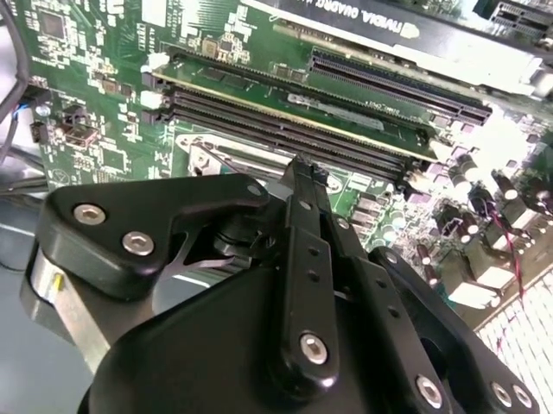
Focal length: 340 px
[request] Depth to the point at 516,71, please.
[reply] Approx. 94 millimeters.
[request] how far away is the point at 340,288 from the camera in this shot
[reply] Approx. 98 millimeters.
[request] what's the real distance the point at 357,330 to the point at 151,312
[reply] Approx. 47 millimeters.
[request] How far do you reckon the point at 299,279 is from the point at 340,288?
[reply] Approx. 25 millimeters.
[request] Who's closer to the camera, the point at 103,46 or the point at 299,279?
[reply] The point at 299,279.
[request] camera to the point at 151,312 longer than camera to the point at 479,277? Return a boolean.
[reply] False
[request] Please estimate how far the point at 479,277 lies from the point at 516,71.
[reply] Approx. 144 millimeters.
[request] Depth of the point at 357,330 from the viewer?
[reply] Approx. 82 millimeters.
